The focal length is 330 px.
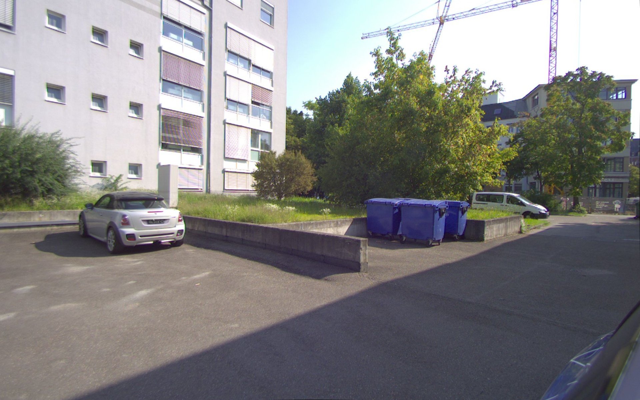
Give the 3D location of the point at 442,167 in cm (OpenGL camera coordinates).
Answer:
(558, 121, -1457)

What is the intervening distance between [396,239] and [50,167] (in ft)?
36.4

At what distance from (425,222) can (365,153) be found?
20.4ft

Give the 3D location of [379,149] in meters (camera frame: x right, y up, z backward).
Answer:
(2.98, 2.11, -15.58)

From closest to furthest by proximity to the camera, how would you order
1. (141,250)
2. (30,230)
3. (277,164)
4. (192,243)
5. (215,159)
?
(141,250) → (192,243) → (30,230) → (277,164) → (215,159)

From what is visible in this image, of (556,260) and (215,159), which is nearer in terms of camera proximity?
(556,260)

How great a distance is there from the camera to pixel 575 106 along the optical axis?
1353 inches

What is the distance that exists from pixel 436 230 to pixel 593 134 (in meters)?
33.8

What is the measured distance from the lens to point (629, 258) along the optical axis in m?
8.71

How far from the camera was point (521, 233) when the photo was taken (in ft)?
46.3

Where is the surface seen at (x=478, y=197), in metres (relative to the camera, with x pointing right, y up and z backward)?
(12.13, -0.12, -24.71)

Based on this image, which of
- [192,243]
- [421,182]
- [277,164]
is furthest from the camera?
[277,164]

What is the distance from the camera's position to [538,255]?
868 cm

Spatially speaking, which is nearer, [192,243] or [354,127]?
[192,243]

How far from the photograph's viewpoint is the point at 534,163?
122ft

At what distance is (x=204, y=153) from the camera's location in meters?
20.5

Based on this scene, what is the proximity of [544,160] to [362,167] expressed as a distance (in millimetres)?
30995

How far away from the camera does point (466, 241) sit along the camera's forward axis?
10.7 metres

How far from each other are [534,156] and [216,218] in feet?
129

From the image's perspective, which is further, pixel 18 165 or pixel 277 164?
pixel 277 164

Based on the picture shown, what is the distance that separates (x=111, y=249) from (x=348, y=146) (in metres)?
11.5

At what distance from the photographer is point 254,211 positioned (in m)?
9.20

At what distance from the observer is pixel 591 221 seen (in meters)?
21.1
